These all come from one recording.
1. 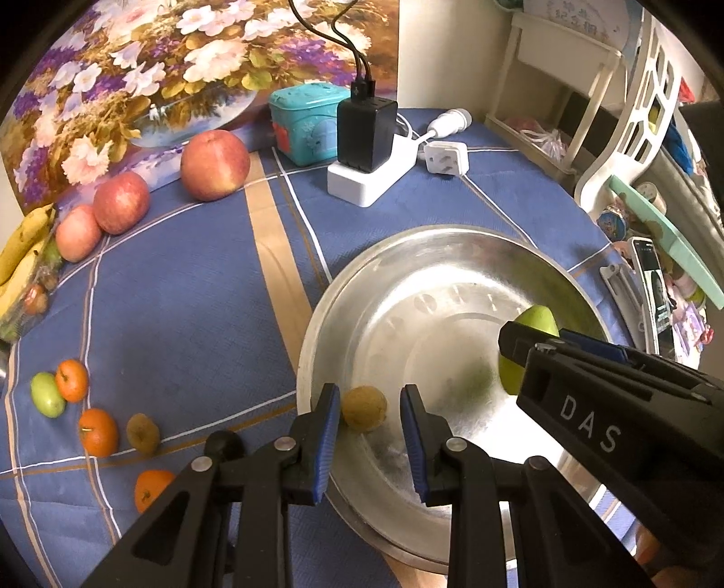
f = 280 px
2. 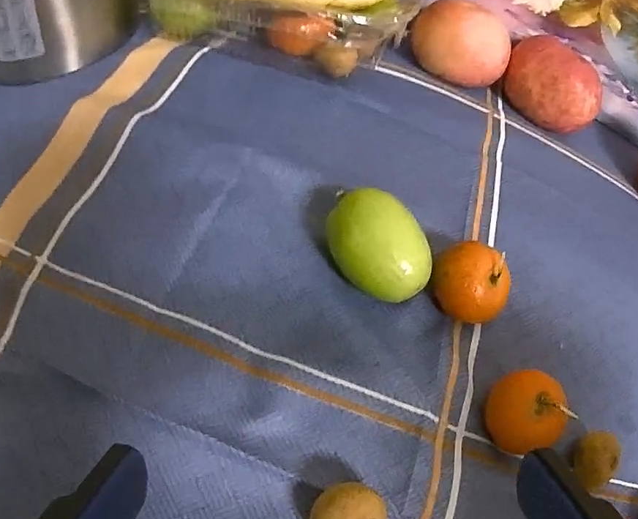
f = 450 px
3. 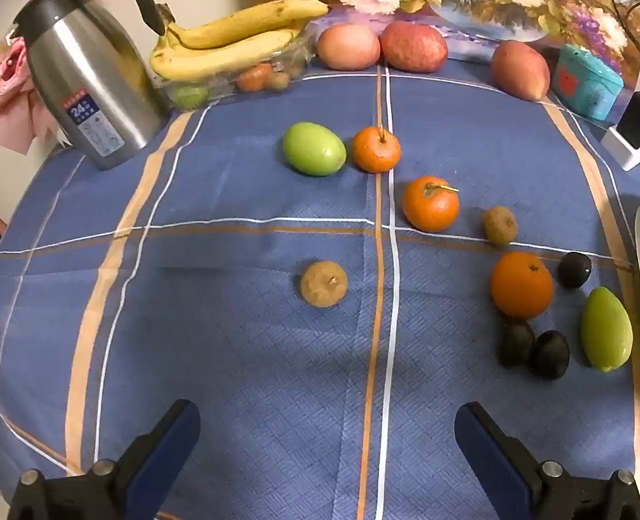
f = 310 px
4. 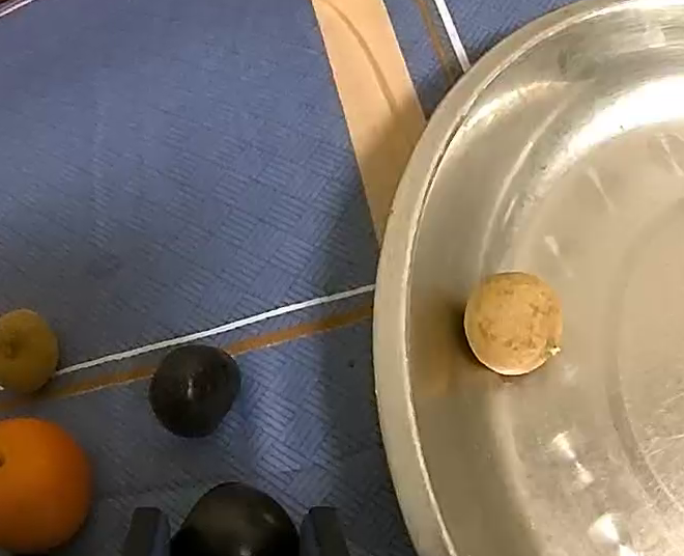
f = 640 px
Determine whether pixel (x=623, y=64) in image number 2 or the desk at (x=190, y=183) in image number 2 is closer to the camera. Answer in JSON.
{"result": "desk at (x=190, y=183) in image number 2"}
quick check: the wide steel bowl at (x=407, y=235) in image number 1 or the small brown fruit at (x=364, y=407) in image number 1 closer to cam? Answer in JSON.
{"result": "small brown fruit"}
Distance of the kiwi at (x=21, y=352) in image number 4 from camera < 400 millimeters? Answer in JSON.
{"result": true}
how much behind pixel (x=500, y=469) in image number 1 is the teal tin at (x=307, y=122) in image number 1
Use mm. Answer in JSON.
{"result_mm": 162}
